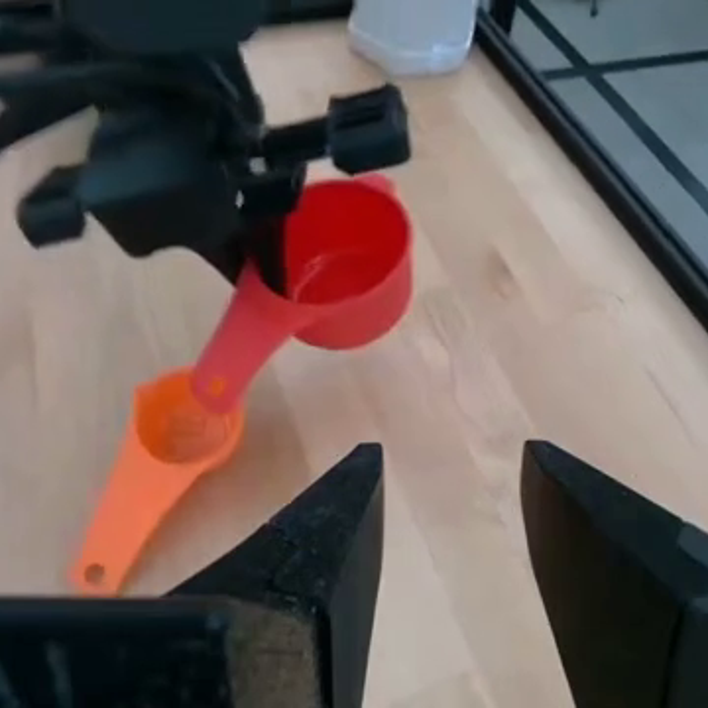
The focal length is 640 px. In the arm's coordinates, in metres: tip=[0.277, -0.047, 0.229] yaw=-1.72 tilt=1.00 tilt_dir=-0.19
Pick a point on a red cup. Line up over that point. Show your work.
Red cup: pixel (339, 307)
Spot straight below the gripper: (380, 696)
Gap right in the image ≈ -0.026 m
Gap up in the image ≈ 0.147 m
Image right, in the arm's axes = (cos(yaw), sin(yaw)) = (cos(-1.72), sin(-1.72)) = (-0.149, -0.989)
Image up, in the arm's axes = (-sin(yaw), cos(yaw)) = (0.989, -0.149)
Move = gap right * image right + gap up * image up = -0.026 * (-0.149, -0.989) + 0.147 * (0.989, -0.149) = (0.149, 0.004) m
Target = tip + move = (0.277, -0.047) + (0.149, 0.004) = (0.426, -0.043) m
Distance to move = sqrt(0.149^2 + 0.004^2) = 0.149 m
Lined up to begin with (within 0.02 m)? 0.149 >= 0.02, so no
